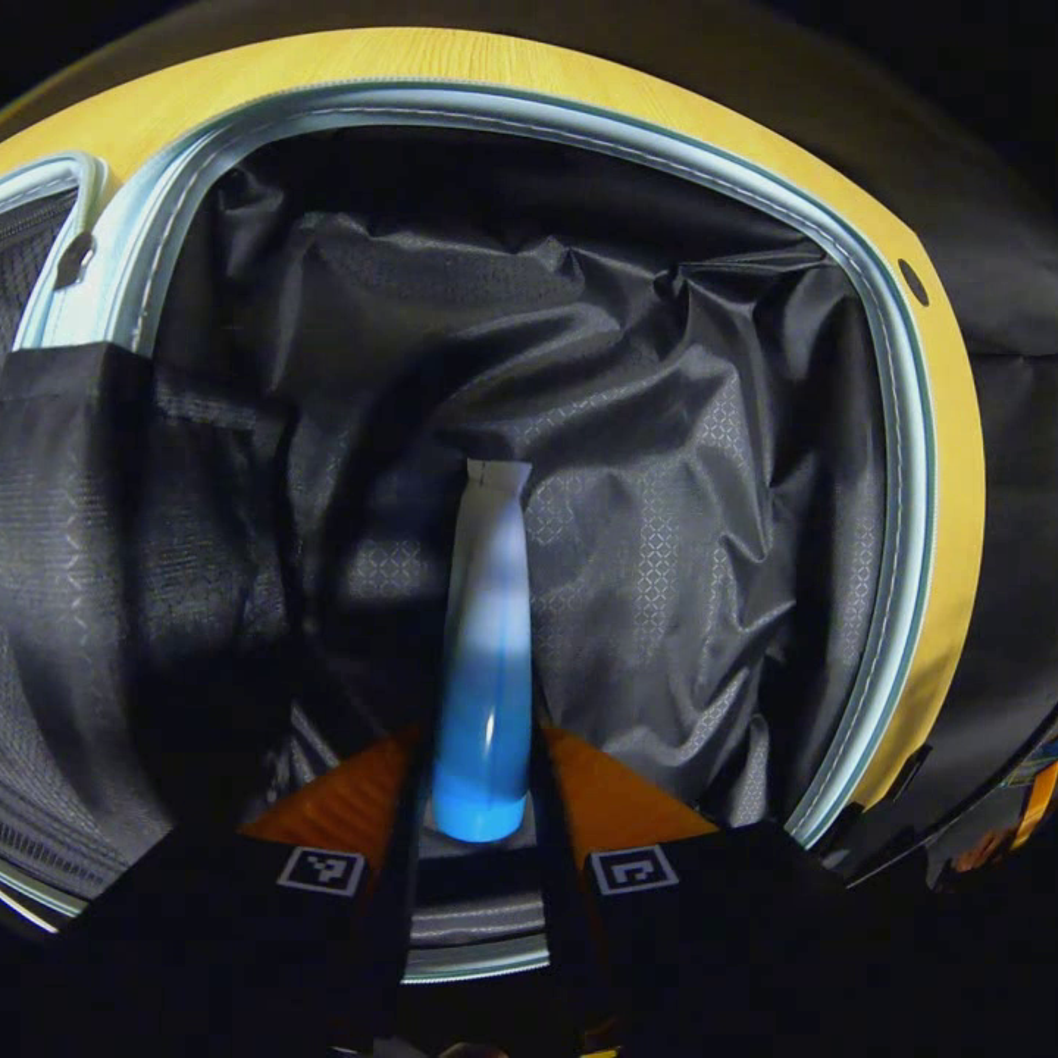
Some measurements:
Is the blue-and-white tube's width under 1.8 inches?
A: No B: Yes
-> B: Yes
